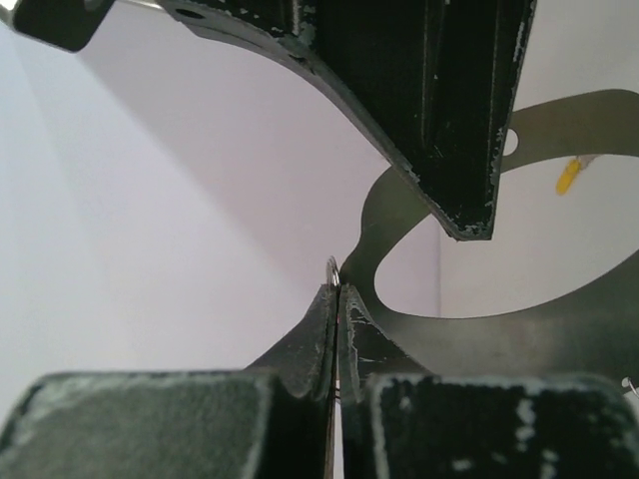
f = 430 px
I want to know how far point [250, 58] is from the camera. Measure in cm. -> Looks like 89.4 cm.
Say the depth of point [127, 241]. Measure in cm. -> It's about 72.9 cm away.
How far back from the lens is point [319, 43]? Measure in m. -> The depth is 0.115 m.
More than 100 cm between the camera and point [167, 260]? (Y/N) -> N.
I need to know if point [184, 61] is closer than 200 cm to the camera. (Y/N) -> Y.
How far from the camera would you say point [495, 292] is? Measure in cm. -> 65.2 cm, roughly.
